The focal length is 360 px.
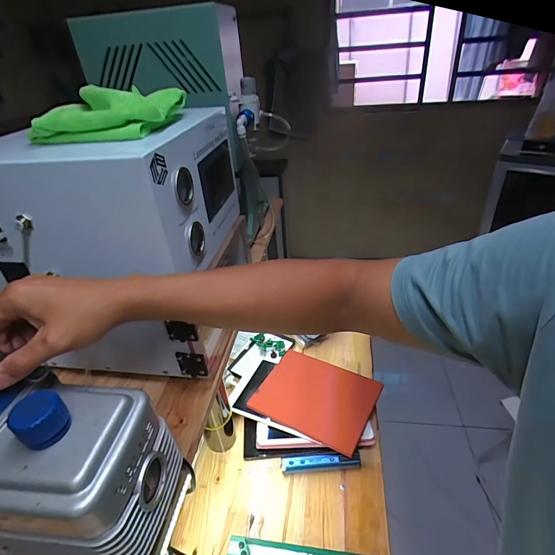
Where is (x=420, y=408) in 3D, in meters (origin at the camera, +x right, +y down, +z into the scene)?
(0.581, 0.532, 1.447)

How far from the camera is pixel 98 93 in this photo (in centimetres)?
39.1

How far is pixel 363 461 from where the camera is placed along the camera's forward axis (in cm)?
69.6

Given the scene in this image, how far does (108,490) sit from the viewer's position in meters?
0.265

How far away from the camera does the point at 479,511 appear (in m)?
1.196

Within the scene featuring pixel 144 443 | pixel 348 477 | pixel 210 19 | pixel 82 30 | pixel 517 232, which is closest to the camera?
pixel 517 232

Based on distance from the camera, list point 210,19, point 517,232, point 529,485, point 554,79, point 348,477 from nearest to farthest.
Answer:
1. point 529,485
2. point 517,232
3. point 210,19
4. point 348,477
5. point 554,79

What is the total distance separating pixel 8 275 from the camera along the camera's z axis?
0.444 meters

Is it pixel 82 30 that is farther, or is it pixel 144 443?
pixel 82 30

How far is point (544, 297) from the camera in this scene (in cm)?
21.0

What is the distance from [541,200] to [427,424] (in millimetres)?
930

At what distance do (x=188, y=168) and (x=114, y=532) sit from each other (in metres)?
0.360

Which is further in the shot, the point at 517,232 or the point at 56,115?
the point at 56,115

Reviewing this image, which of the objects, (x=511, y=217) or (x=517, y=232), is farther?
(x=511, y=217)

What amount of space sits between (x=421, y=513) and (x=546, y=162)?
1271 millimetres

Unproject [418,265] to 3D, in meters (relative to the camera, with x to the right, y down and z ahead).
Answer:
(0.123, -0.011, 0.310)

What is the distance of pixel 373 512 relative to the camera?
24.52 inches

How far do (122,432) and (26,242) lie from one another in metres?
0.266

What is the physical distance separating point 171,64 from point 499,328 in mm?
593

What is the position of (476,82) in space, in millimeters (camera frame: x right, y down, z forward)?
(950, -929, 1698)

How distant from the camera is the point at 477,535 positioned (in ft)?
3.749

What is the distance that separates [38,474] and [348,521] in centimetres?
54.2

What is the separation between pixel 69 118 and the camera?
374 mm
